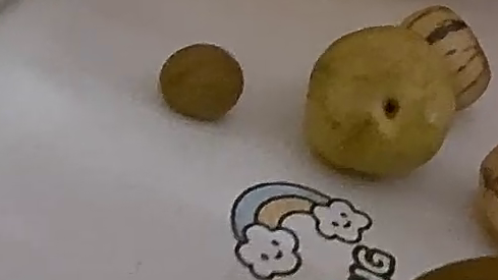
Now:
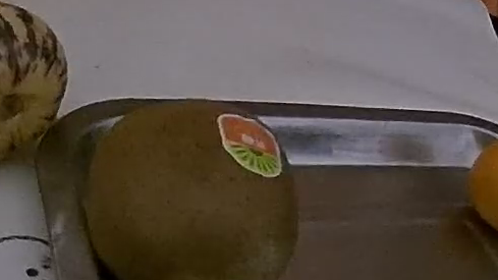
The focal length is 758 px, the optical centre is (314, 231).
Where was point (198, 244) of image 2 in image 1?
out of view
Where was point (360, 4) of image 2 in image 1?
out of view
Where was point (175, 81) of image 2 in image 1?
out of view
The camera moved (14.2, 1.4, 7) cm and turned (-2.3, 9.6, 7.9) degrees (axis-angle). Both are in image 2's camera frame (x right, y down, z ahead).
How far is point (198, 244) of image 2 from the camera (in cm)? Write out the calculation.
Match in image 1: out of view, so can't triangulate
Depth ≈ 17.5 cm
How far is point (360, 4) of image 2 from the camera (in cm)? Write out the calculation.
Match in image 1: out of view, so can't triangulate
Depth ≈ 43.6 cm
